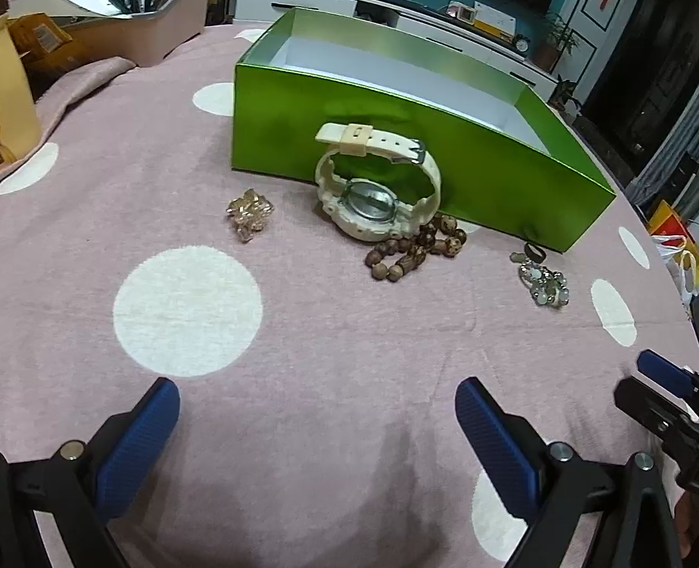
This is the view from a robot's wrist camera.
How far away does the surface at <380, 82> sit from the point where this was shot?
33.1 cm.

Distance of the surface at <239, 331> from the lens?
14.5 cm.

The surface at <37, 358> — depth?
10.4 cm.

Of the surface at <320, 183> and the surface at <117, 326>, which is a longer way from the camera?
The surface at <320, 183>.

How far back from the lens is the surface at <418, 286>?
18.8 cm.

Is it more than 36 cm from the camera to the surface at <169, 243>?
No.

